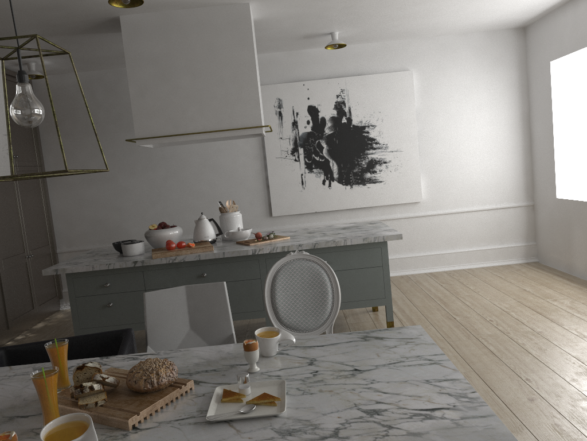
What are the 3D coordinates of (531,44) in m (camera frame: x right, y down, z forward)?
(2.33, -1.73, 4.99)

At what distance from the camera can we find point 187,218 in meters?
5.24

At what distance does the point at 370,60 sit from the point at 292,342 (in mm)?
3898

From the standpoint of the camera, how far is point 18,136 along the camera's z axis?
4.78 metres

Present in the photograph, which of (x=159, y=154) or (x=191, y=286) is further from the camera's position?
(x=159, y=154)

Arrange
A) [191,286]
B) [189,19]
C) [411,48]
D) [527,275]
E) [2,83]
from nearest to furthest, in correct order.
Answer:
[2,83]
[191,286]
[189,19]
[527,275]
[411,48]

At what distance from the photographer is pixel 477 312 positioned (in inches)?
151

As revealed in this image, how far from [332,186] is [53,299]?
9.97 ft

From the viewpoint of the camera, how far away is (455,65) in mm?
5116

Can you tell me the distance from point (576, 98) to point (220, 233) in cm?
379

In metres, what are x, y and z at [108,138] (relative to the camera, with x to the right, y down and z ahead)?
(-1.88, -0.83, 5.15)

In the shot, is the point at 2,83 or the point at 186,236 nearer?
the point at 2,83

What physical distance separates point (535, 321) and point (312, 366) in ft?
8.14

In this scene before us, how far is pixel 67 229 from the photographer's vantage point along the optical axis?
5.24 metres

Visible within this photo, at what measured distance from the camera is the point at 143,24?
3510mm

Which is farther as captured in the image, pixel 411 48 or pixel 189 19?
pixel 411 48

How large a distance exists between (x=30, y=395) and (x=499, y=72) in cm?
500

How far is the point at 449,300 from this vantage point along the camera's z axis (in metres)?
4.22

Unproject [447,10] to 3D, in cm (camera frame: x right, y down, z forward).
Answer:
(127, -173, 418)

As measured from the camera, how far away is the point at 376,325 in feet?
12.4

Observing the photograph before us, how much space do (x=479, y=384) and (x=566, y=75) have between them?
3.36 m

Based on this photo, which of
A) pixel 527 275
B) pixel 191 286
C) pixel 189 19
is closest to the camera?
pixel 191 286

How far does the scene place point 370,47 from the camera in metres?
5.09
